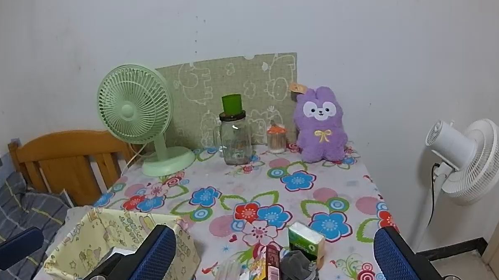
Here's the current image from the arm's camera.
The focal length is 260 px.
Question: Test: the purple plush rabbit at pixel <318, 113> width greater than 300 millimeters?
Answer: No

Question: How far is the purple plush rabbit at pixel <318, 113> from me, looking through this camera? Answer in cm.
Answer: 67.1 centimeters

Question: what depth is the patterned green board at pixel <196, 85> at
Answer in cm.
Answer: 74.7 centimeters

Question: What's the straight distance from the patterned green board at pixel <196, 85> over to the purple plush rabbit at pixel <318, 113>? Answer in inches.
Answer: 15.1 inches

